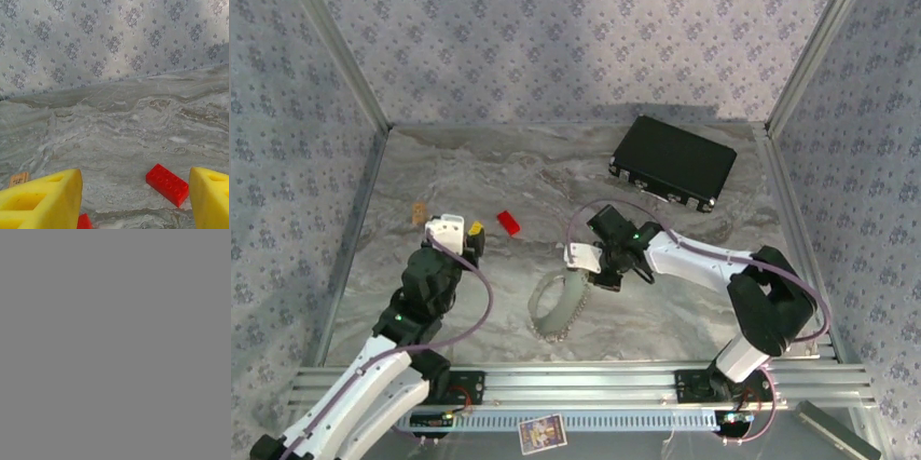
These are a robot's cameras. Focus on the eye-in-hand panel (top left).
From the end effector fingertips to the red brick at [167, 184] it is 24.0 cm.
